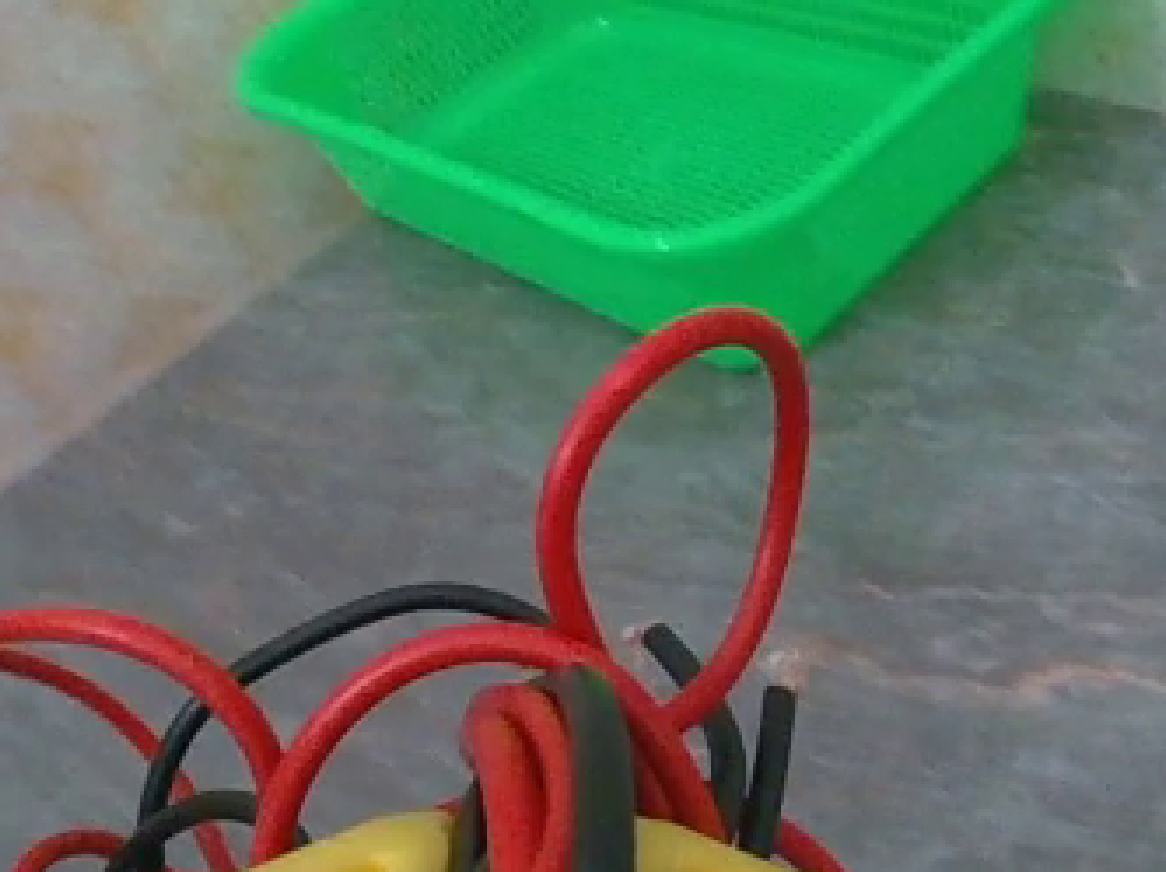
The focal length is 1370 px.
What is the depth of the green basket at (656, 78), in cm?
67.3
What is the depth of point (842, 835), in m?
0.400
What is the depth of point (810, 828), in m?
0.405
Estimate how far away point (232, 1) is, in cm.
73.9
